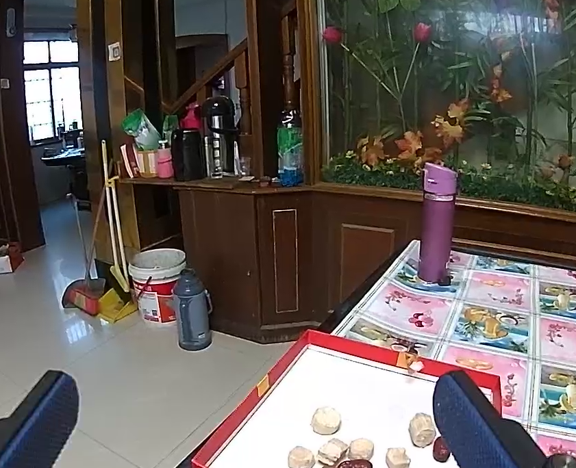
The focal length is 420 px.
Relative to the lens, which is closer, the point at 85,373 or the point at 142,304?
the point at 85,373

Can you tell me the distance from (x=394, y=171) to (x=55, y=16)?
508.1 centimetres

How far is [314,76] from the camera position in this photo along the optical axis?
1.649 meters

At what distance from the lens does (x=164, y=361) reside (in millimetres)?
1754

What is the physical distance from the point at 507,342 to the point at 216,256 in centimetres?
148.4

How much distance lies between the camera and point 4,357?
166.8cm

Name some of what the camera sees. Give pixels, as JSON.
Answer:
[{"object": "glass flower panel", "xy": [519, 31]}]

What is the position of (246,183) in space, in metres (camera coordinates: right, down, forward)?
(-0.176, -0.218, 1.809)

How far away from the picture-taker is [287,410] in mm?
428

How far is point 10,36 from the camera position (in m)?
2.728

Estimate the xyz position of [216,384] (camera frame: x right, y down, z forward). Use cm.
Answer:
(-28.3, 61.1, 161.3)

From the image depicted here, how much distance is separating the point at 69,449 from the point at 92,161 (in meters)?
1.585

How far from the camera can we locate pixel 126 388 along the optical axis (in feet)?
5.094

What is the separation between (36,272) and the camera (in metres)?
2.718

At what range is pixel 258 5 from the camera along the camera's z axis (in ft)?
5.415

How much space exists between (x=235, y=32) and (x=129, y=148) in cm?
384.9

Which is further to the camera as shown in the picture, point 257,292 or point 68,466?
point 257,292

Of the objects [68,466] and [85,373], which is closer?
[68,466]
